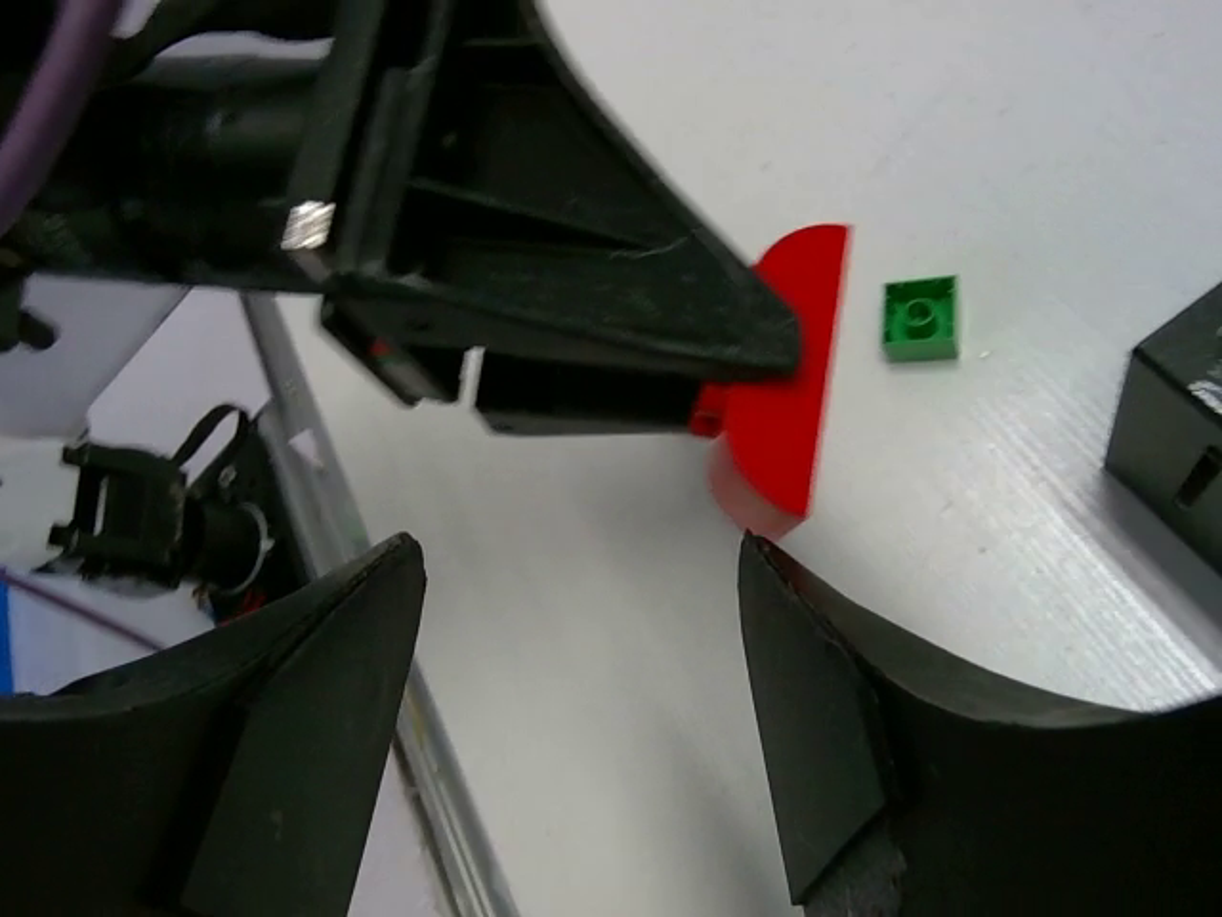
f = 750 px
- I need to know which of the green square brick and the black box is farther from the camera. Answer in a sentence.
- In terms of distance to the camera, between the green square brick and the black box the larger belongs to the green square brick.
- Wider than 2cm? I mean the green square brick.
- Yep.
